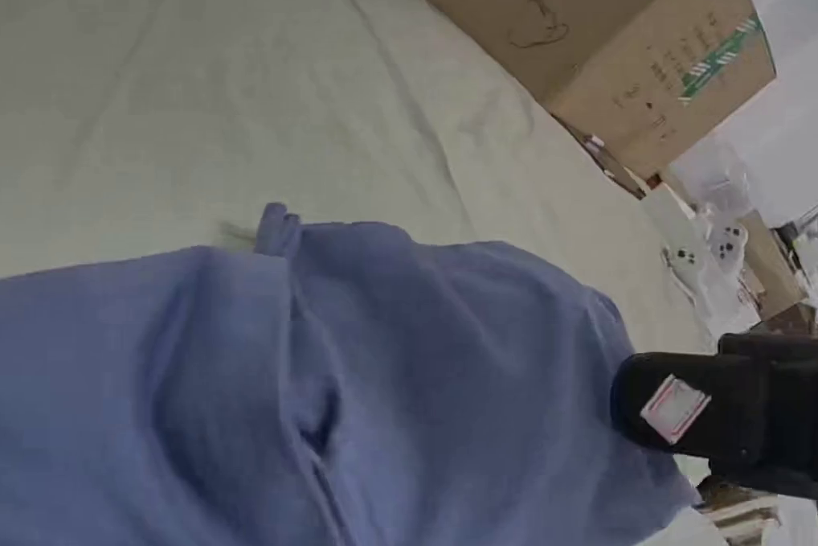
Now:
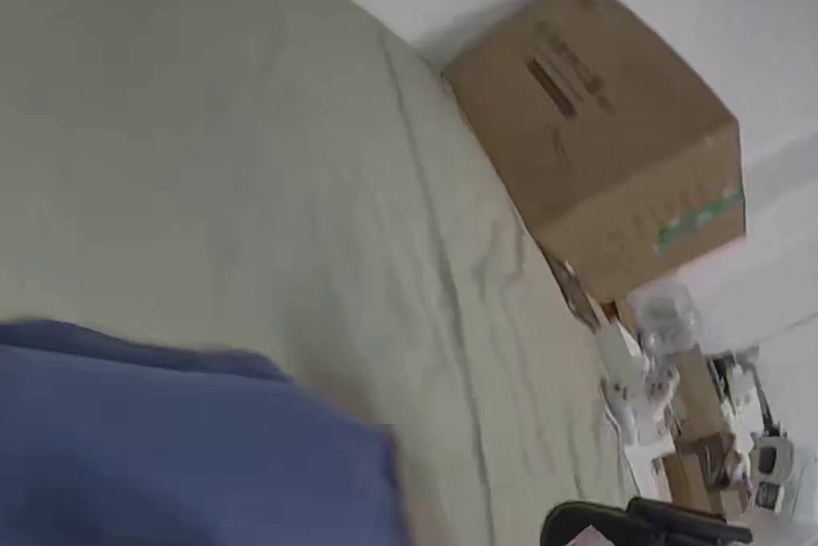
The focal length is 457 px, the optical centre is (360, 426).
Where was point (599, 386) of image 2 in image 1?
[661, 254]
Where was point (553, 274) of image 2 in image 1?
[579, 144]
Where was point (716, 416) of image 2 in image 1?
[792, 287]
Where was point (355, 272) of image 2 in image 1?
[279, 126]
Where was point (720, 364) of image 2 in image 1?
[785, 235]
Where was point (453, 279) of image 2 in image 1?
[435, 132]
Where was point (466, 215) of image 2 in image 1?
[448, 81]
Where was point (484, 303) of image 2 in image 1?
[485, 157]
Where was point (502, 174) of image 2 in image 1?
[495, 55]
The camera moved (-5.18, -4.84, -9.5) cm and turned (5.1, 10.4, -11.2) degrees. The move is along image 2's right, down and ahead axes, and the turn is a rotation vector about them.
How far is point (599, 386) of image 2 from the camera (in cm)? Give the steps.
Match in image 1: (661, 254)
Lens distortion: too large to triangulate
Depth ≈ 76.3 cm
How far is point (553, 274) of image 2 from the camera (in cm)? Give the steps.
Match in image 1: (579, 144)
Lens distortion: too large to triangulate
Depth ≈ 81.2 cm
